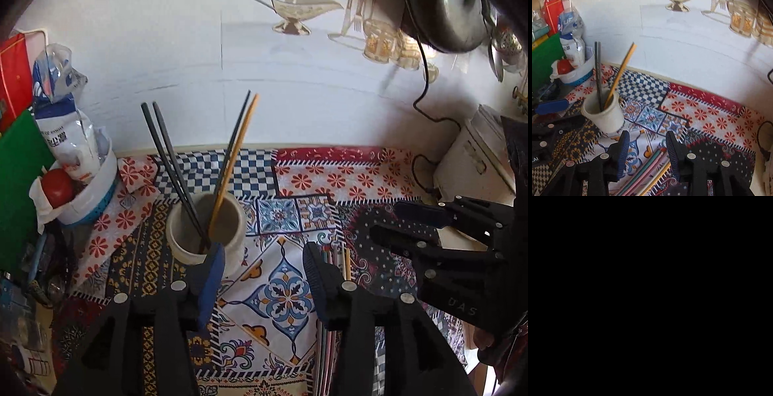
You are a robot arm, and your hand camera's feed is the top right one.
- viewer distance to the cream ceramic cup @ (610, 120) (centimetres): 26
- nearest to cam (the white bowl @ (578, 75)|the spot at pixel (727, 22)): spot at pixel (727, 22)
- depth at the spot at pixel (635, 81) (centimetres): 43
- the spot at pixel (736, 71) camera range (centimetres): 23
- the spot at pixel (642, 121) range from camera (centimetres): 32
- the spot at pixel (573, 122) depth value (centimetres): 11
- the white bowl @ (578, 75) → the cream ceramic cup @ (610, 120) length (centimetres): 25
